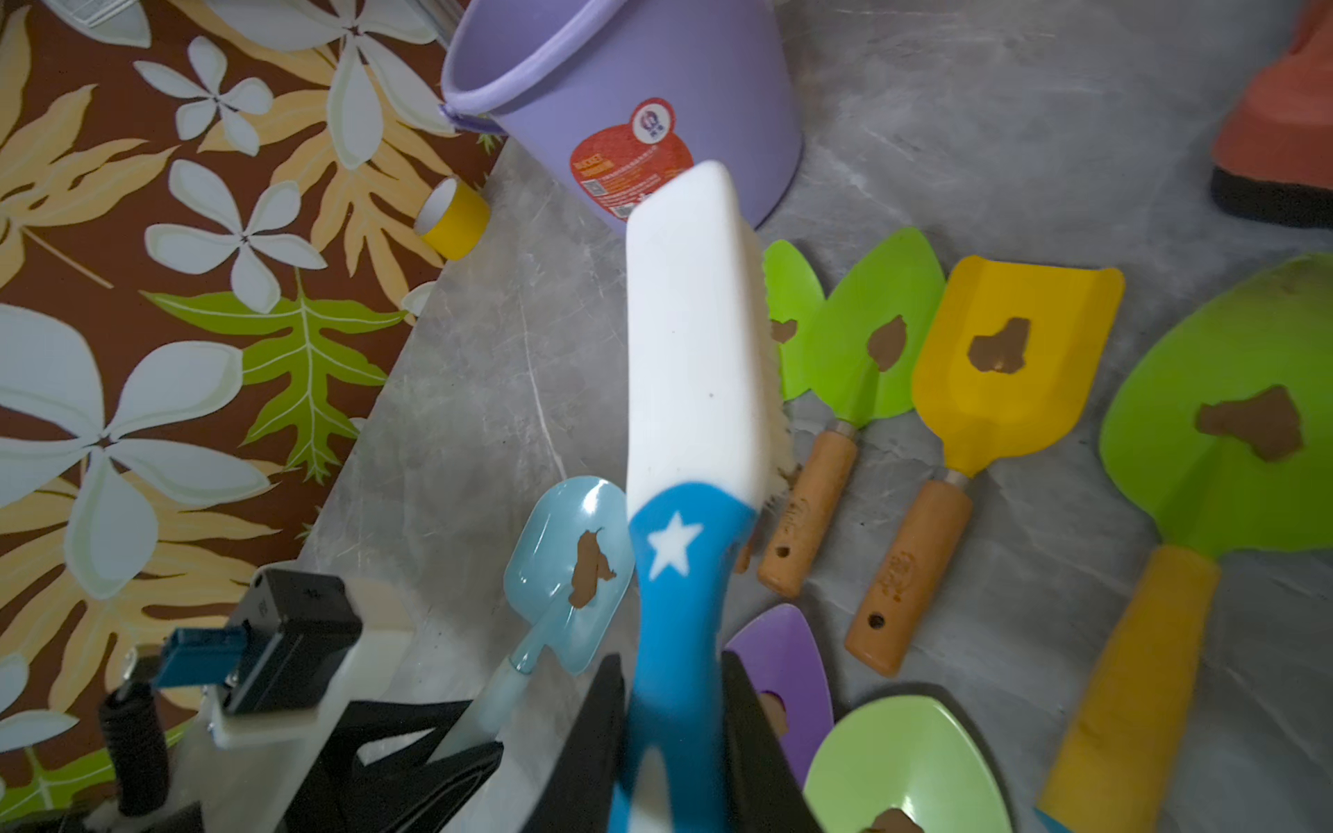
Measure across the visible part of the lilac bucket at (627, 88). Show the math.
Actual span ≈ 23.3 cm
Opposite edges: (449, 116), (798, 116)
Apparent span = 798 − 449 = 349 px
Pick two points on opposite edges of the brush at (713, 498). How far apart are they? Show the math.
Actual span ≈ 3.0 cm
Opposite edges: (626, 496), (767, 500)
Apparent span = √((767 − 626)² + (500 − 496)²) = 141 px
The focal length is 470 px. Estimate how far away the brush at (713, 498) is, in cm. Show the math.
Distance = focal length × actual span ÷ apparent span = 470 × 3.0 ÷ 141 = 10.0 cm
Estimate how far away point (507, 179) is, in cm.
62.8
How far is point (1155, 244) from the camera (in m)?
0.214
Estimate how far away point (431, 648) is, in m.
0.377
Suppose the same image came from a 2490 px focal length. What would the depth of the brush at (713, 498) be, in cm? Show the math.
Distance = focal length × actual span ÷ apparent span = 2490 × 3.0 ÷ 141 = 53.0 cm
